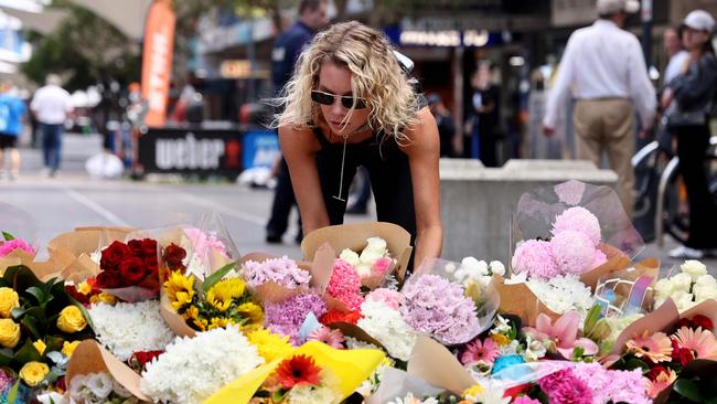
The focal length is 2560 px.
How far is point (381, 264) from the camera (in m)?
7.63
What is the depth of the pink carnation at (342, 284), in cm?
725.3
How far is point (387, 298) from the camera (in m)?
7.08
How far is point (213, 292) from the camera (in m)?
6.70
